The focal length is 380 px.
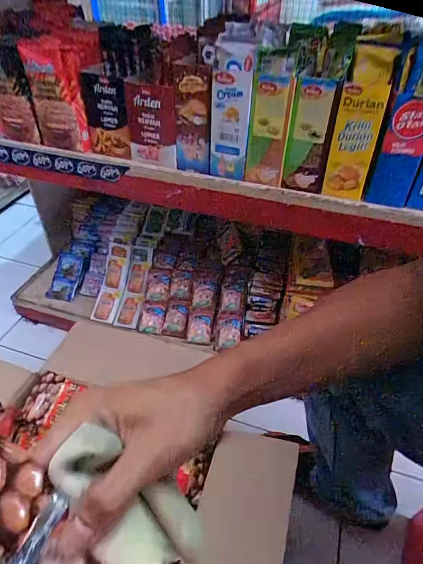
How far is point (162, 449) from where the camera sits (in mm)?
220

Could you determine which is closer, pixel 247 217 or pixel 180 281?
pixel 247 217

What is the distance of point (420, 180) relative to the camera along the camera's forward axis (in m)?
0.515

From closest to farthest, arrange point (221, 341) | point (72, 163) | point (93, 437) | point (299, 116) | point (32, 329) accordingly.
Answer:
point (93, 437), point (299, 116), point (72, 163), point (221, 341), point (32, 329)

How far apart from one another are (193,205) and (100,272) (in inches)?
19.22

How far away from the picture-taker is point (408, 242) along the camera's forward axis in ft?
1.804

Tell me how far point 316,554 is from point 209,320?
495 mm

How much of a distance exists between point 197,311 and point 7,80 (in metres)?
0.583

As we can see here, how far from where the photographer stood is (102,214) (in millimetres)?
1091

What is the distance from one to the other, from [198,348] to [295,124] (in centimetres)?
55.6

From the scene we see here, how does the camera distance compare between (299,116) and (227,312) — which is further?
(227,312)

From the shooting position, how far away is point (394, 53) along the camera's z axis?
45.5 cm

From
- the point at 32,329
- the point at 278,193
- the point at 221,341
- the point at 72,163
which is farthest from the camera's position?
the point at 32,329

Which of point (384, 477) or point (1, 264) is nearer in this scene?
point (384, 477)

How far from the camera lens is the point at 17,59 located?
1.894 ft

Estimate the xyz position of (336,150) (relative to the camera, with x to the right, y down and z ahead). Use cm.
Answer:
(17.1, -18.0, 51.7)

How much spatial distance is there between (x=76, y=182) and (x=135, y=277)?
1.086ft

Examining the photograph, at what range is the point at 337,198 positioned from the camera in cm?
55.0

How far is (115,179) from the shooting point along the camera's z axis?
2.153 ft

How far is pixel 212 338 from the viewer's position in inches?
35.38

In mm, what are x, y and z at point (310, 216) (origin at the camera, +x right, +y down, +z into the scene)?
(152, -100, 577)

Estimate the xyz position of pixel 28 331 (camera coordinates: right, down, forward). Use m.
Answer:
(-0.507, 0.137, 1.048)

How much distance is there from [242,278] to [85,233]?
51.3cm
